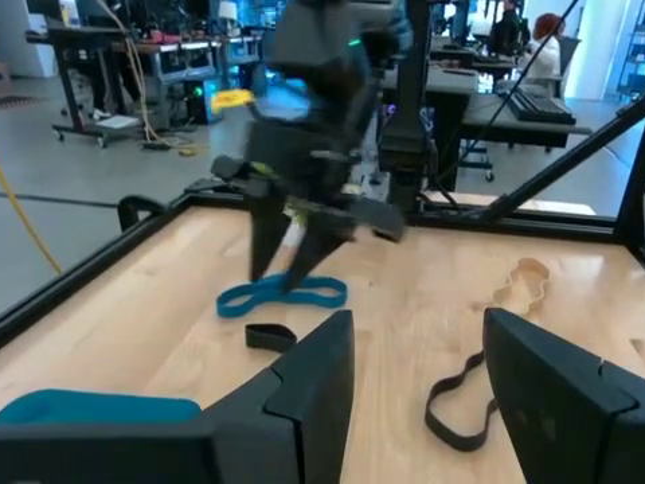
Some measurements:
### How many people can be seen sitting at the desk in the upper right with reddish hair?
There is one person with reddish hair.

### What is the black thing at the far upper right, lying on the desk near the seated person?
A keyboard

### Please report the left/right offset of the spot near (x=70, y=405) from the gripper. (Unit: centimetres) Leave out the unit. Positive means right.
-21

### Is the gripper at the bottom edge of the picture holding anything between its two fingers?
No, nothing between them

